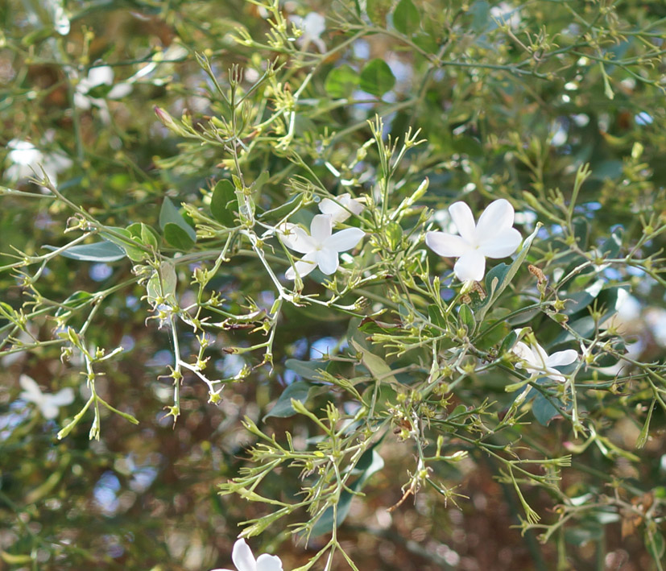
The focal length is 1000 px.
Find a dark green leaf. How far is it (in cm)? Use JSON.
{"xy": [93, 252], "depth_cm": 36.0}
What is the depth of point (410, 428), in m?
0.320
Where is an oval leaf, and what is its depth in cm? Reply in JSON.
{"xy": [225, 203], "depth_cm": 35.1}
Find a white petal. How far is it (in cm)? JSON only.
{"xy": [447, 244], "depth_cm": 32.7}
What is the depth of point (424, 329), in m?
0.341
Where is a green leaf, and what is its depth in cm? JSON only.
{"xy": [503, 276], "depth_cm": 33.5}
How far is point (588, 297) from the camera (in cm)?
38.5
